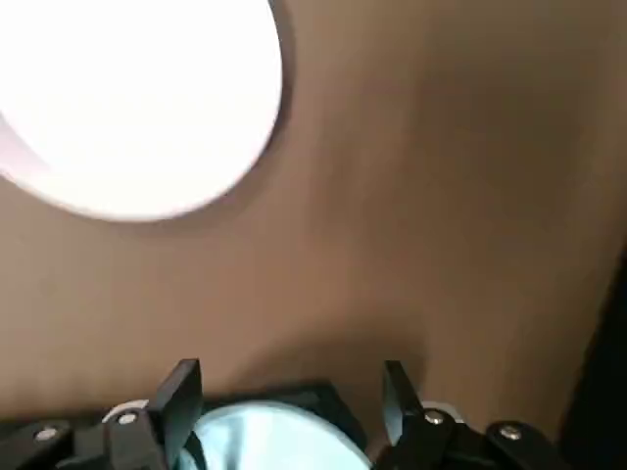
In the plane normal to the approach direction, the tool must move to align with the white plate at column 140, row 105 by 102 millimeters left and 127 millimeters up.
